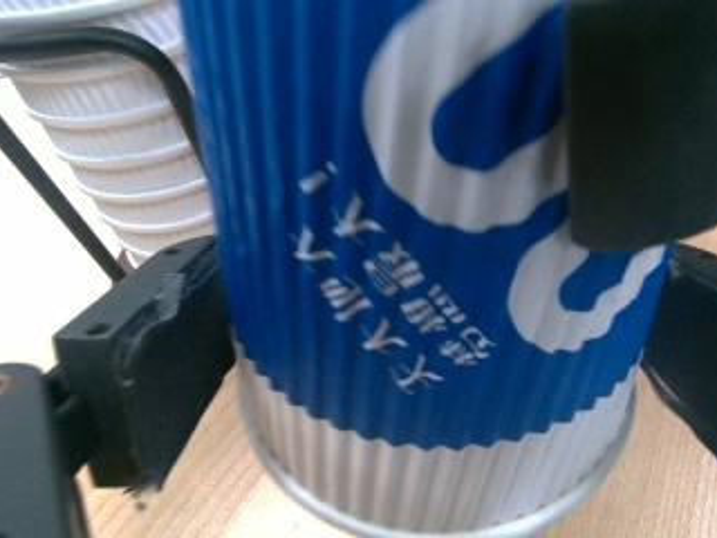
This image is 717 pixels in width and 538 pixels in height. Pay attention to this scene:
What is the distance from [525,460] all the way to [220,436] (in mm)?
152

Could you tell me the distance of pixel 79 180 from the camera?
0.184 meters

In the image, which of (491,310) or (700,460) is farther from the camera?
(700,460)

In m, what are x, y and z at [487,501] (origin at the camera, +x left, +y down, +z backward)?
(-0.018, 0.032, -0.066)

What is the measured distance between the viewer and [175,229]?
7.35 inches

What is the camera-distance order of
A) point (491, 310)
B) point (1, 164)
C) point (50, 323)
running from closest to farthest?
point (491, 310) < point (50, 323) < point (1, 164)

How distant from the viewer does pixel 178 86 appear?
14.6 cm

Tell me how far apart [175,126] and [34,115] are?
0.146 ft

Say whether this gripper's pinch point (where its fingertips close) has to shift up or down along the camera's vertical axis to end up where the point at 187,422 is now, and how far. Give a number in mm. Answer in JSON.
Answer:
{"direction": "down", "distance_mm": 23}

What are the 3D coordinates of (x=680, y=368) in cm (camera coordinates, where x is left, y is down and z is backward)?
(-5.2, 1.6, -7.5)

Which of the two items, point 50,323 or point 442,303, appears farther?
point 50,323

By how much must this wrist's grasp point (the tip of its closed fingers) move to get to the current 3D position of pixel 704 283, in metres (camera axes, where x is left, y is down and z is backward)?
(-0.032, 0.000, 0.042)

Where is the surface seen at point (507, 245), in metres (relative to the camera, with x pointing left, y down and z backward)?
(-0.013, -0.002, -0.042)

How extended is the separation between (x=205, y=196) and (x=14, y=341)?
0.443 ft

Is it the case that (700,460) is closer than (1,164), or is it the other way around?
(700,460)

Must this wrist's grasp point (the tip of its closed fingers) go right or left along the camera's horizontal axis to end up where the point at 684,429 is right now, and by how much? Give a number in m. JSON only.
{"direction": "right", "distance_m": 0.096}

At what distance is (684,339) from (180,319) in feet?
0.261

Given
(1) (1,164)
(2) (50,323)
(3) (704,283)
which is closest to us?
(3) (704,283)

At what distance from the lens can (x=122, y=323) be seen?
2.71 inches

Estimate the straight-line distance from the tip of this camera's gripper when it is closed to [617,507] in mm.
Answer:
106

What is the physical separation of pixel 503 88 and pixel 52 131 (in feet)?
0.575

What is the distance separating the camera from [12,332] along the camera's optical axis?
0.244 m

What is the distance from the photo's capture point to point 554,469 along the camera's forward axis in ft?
0.213

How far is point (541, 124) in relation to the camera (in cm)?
3.5

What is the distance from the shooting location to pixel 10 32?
137mm

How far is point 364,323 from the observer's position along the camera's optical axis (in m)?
0.051
